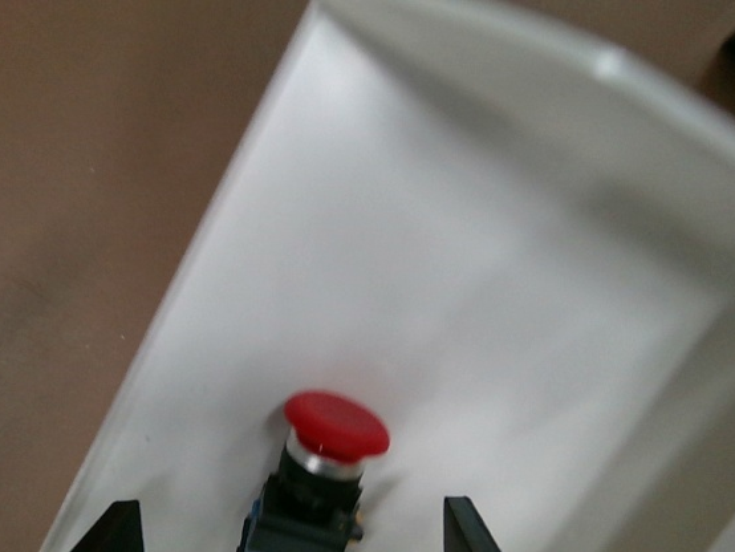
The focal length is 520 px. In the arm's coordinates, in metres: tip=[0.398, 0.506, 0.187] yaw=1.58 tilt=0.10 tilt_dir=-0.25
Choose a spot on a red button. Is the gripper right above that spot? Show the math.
Red button: at (334, 429)
Where the gripper would land: (298, 470)
Offset right in the image ≈ 0.013 m
Offset up in the image ≈ 0.016 m
Image right, in the arm's axes = (cos(yaw), sin(yaw)) = (cos(1.58), sin(1.58)) = (-0.009, 1.000)
Image up, in the arm's axes = (-sin(yaw), cos(yaw)) = (-1.000, -0.009)
Move = offset right * image right + offset up * image up = 0.013 * (-0.009, 1.000) + 0.016 * (-1.000, -0.009) = (-0.016, 0.013) m
New position = tip + move = (0.398, 0.506) + (-0.016, 0.013) = (0.382, 0.519) m
Length of the move = sqrt((-0.016)^2 + 0.013^2) = 0.021 m
Lined up (within 0.02 m)? 0.021 >= 0.02, so no
